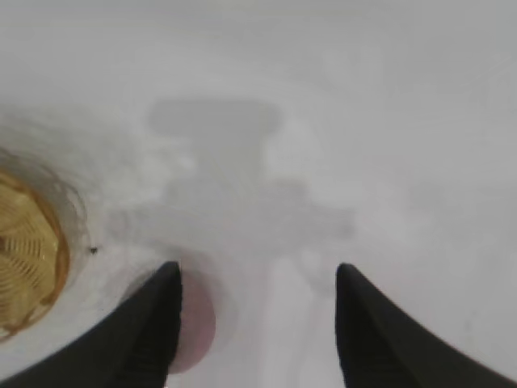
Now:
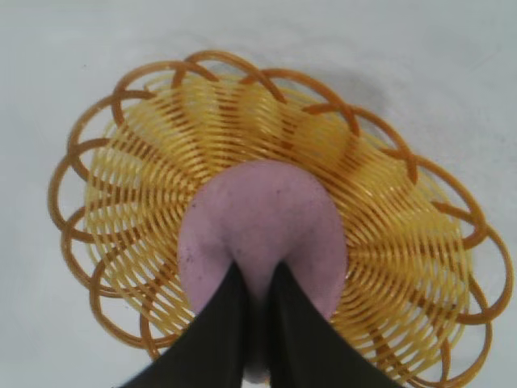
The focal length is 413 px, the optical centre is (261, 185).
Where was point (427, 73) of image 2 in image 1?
[35, 117]
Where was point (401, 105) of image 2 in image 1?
[25, 141]
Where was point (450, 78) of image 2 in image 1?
[50, 116]
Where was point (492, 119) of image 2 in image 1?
[86, 136]
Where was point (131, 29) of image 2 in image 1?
out of view
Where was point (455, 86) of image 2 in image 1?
[55, 121]
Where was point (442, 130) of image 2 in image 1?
[56, 150]
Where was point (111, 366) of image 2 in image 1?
out of view
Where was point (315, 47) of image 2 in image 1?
out of view
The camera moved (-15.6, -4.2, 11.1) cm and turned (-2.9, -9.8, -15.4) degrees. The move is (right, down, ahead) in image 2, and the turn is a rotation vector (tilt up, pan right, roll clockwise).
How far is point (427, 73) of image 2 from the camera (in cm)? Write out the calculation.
In image 1: (35, 117)
Lens distortion: small
With the camera's turn undone = (35, 117) rotated by (2.9, 9.8, 15.4) degrees = (143, 56)
Shift in x = 143 - 427 = -284 px
Pixels from centre = 143 - 261 = -118 px
Depth = (focal length · move right - pixels from centre · move ahead) / shift = (413 · (-15.6) - (-118) · 11.1) / (-284) = (-6442.8 - (-1309.8)) / (-284) = -5133 / (-284) = 18.1 cm
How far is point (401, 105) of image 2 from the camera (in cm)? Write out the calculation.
In image 1: (25, 141)
Lens distortion: small
With the camera's turn undone = (25, 141) rotated by (2.9, 9.8, 15.4) degrees = (130, 76)
Shift in x = 130 - 401 = -271 px
Pixels from centre = 130 - 261 = -131 px
Depth = (focal length · move right - pixels from centre · move ahead) / shift = (413 · (-15.6) - (-131) · 11.1) / (-271) = (-6442.8 - (-1454.1)) / (-271) = -4988.7 / (-271) = 18.4 cm
